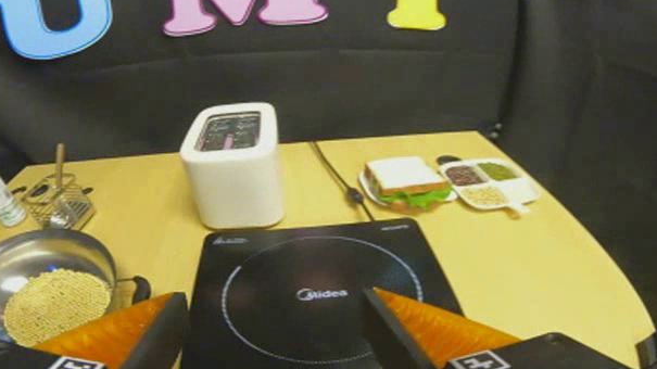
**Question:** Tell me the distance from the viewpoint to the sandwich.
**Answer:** About 490 mm.

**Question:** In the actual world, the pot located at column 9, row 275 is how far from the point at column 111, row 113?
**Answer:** About 483 mm.

